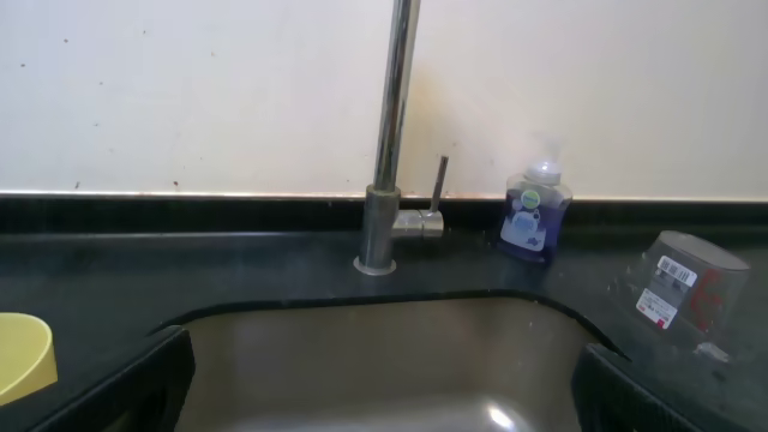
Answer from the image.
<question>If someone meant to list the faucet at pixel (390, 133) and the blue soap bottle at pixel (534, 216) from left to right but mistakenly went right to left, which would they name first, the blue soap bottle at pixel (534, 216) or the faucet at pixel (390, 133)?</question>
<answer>the blue soap bottle</answer>
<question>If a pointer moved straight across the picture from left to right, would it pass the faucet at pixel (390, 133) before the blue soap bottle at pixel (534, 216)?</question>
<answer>yes</answer>
